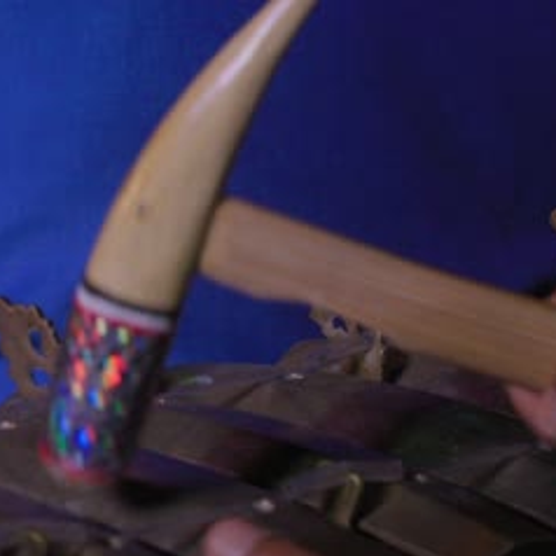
Hey, how wide's the colorful beadwork at pixel (103, 384), in cm? Tell me briefly. Roughly 3.2 cm.
Can you estimate how long the colorful beadwork at pixel (103, 384) is, in cm? Answer in a sentence. It's 6.1 cm long.
Work out how far the colorful beadwork at pixel (103, 384) is from the camera's viewpoint. In cm, please. Tell me briefly. Close to 80.2 cm.
Depth to the wooden drumstick at pixel (431, 311), please. In cm, please. Answer in a sentence. The depth is 84.0 cm.
